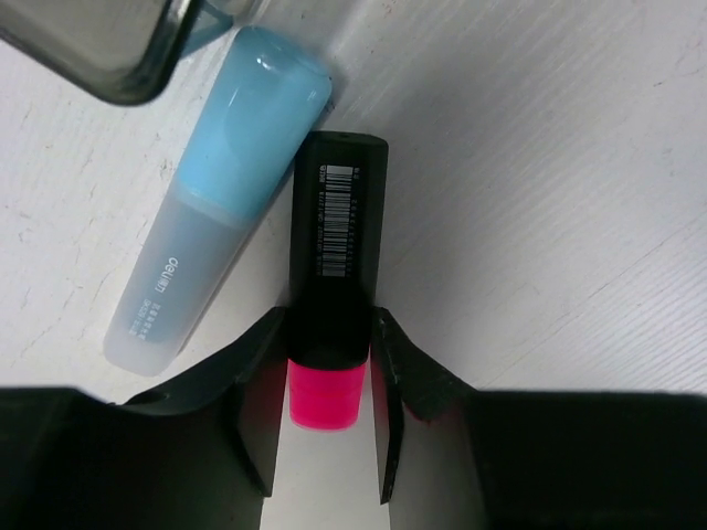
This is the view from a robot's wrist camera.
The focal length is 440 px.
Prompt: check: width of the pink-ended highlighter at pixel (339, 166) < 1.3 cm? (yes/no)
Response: No.

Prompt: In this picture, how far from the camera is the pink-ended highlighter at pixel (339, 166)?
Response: 11.2 cm.

